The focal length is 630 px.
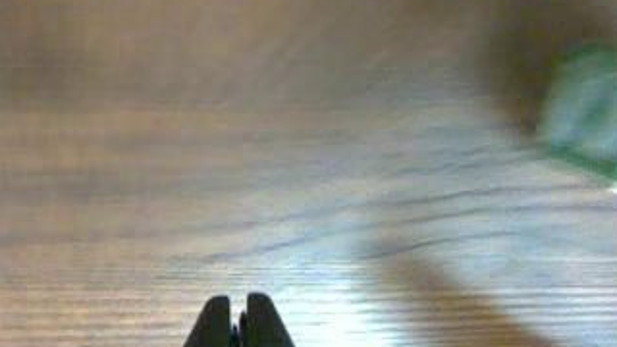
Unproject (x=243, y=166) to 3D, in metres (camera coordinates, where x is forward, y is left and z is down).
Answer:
(0.139, 0.015, -0.002)

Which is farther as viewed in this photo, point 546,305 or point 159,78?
point 546,305

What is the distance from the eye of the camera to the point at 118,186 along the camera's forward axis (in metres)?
0.130

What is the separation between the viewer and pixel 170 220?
13.6cm

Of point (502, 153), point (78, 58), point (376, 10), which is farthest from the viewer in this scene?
point (502, 153)

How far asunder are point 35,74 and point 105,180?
26 millimetres

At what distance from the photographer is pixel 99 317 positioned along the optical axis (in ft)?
0.447

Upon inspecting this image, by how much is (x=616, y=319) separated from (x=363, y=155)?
0.097m

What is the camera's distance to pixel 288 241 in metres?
0.148

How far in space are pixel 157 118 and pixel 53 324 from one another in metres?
0.050

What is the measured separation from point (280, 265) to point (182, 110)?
1.72 inches

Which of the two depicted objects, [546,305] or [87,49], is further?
[546,305]

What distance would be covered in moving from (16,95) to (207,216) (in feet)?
0.157

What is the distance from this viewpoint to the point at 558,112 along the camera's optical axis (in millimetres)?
157

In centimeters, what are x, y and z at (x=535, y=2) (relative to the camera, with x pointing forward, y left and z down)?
(15.4, -5.4, -4.2)

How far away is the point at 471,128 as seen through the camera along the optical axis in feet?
0.516

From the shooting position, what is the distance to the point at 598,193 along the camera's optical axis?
0.581 ft

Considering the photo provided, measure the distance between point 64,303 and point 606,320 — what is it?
14.8 centimetres

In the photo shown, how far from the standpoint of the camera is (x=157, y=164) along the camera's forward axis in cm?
13.2

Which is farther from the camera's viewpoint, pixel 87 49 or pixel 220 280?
pixel 220 280

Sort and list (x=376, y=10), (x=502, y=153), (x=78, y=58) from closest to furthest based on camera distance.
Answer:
(x=78, y=58) < (x=376, y=10) < (x=502, y=153)

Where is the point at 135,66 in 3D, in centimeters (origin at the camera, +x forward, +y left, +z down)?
(12.4, 3.6, -2.2)

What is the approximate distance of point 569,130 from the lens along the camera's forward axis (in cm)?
15.3
